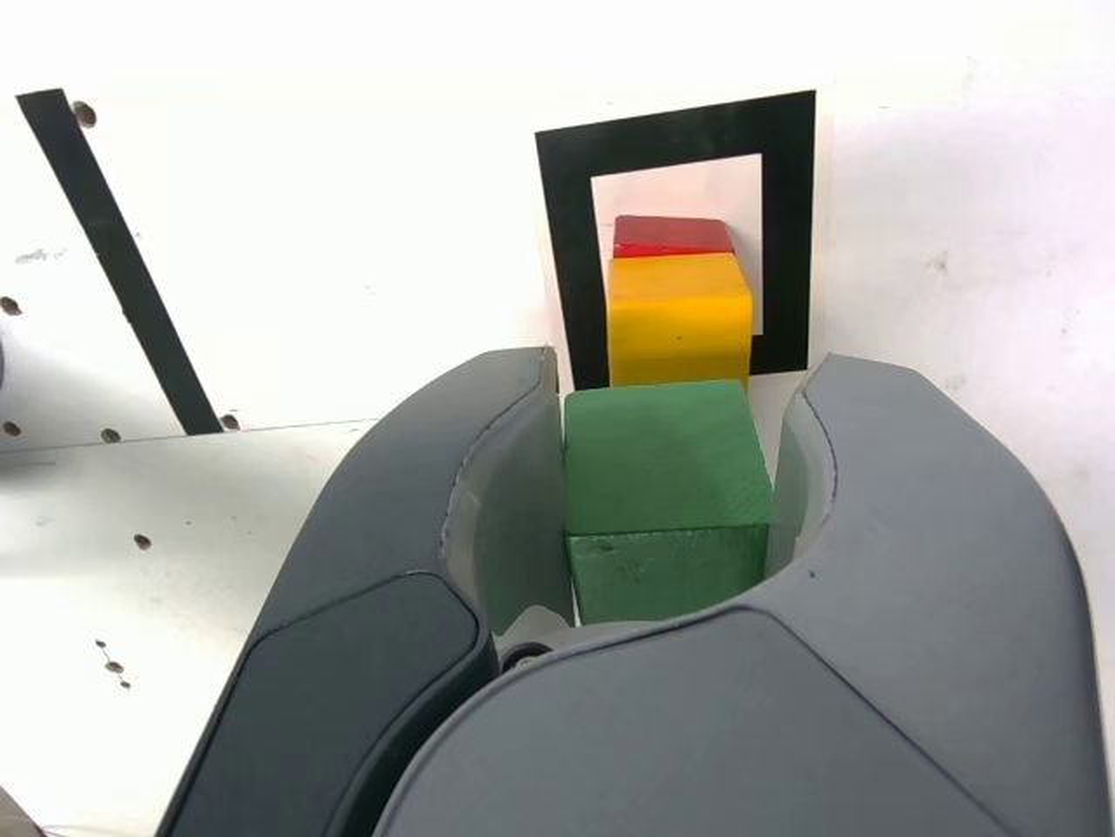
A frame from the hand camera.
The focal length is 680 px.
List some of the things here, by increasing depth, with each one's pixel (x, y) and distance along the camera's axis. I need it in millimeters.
yellow block: [687, 318], 194 mm
red block: [635, 236], 242 mm

